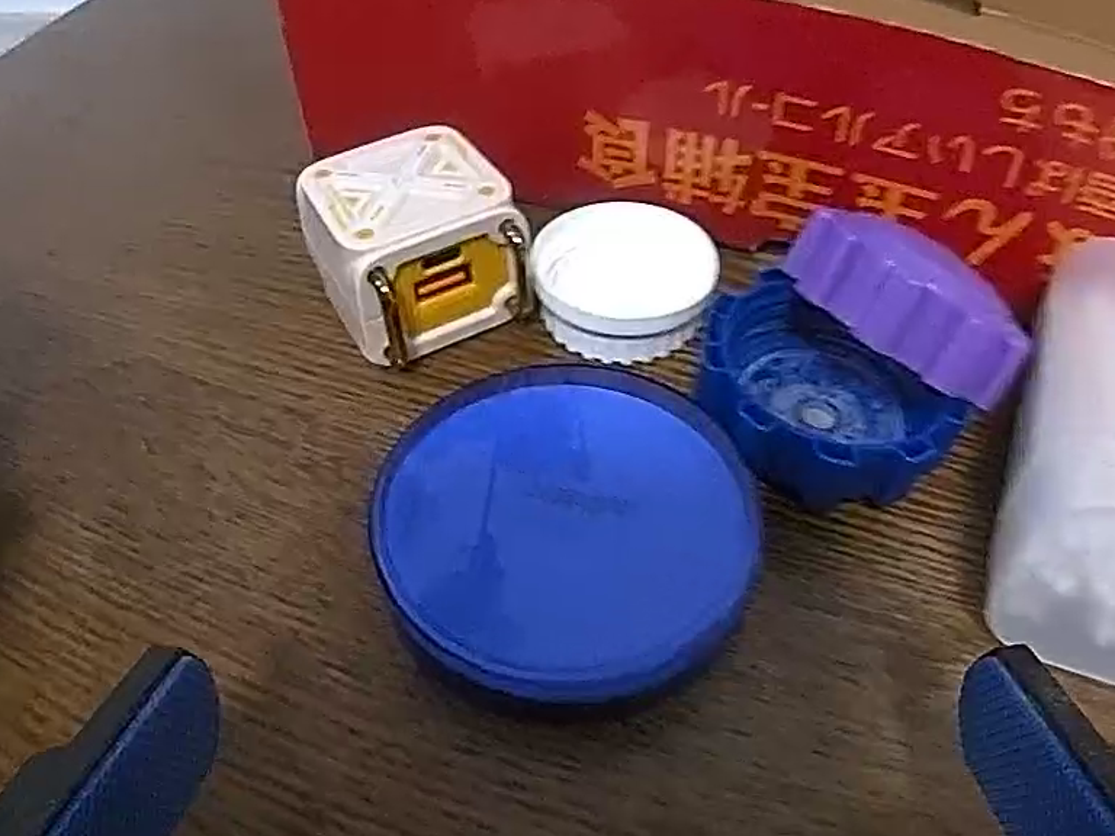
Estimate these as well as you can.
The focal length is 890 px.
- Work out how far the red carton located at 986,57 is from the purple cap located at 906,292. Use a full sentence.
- The purple cap located at 906,292 lies at a distance from the red carton located at 986,57 of about 5.3 cm.
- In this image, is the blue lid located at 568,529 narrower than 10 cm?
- yes
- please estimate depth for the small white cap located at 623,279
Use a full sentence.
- The photo places the small white cap located at 623,279 at a depth of 18.7 cm.
